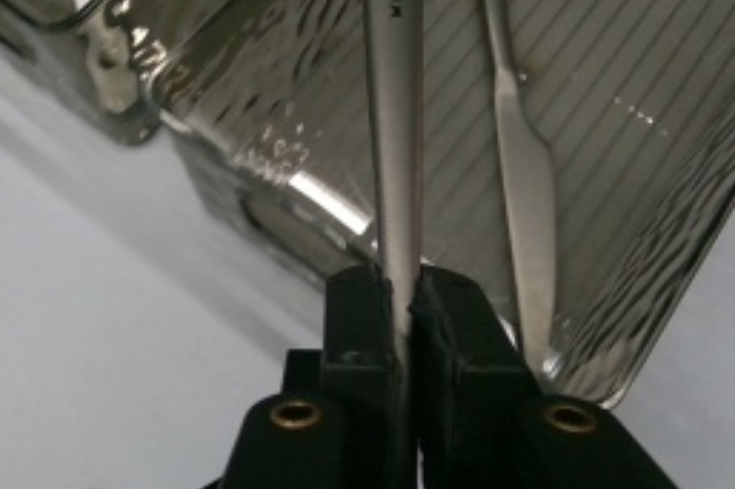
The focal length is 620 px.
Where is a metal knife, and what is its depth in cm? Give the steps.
Position in the image: (521, 170)
Opposite edges: (498, 151), (544, 146)
Apparent span = √((544 − 498)² + (151 − 146)²) = 46 px
True span ≈ 1.9 cm
Distance = focal length × true span ÷ apparent span = 620 × 1.9 ÷ 46 = 25.6 cm
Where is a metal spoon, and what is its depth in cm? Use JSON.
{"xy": [393, 98], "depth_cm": 8.5}
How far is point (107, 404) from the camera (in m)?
0.225
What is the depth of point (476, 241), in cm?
24.3
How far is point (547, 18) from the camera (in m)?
0.273
